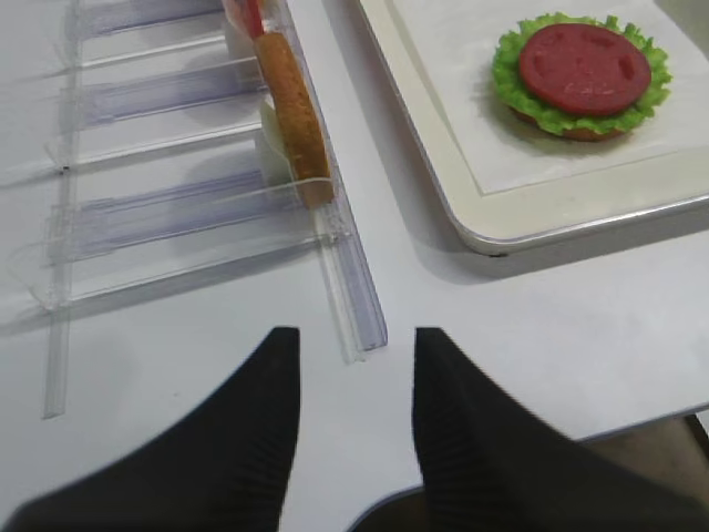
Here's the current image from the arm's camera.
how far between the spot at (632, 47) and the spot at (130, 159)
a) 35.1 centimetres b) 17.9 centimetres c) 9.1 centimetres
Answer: a) 35.1 centimetres
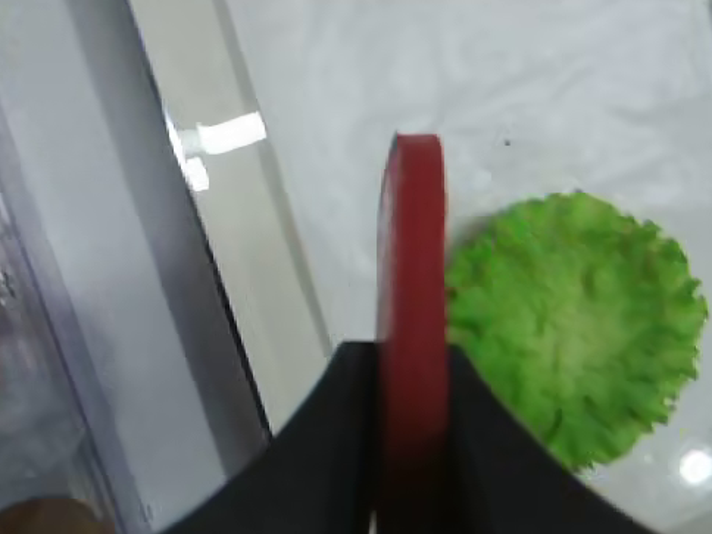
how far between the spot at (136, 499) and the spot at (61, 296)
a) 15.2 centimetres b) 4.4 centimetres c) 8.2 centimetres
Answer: c) 8.2 centimetres
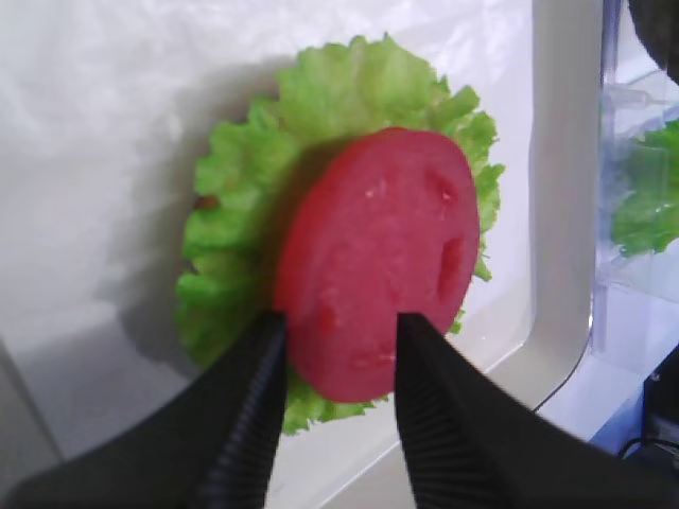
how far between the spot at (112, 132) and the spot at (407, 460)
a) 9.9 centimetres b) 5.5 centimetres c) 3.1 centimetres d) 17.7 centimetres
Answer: a) 9.9 centimetres
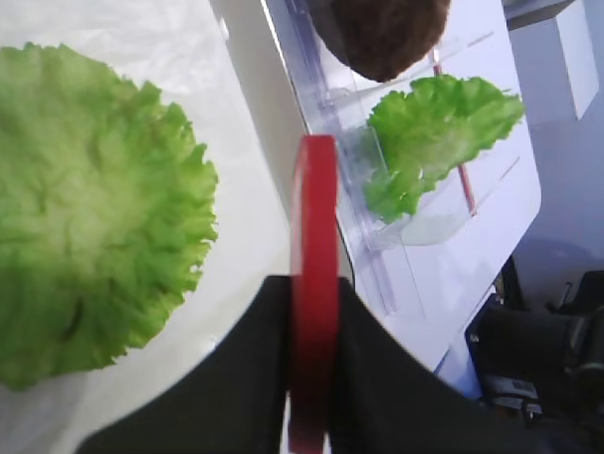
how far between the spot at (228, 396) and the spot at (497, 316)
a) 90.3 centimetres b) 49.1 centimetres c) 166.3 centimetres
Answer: b) 49.1 centimetres
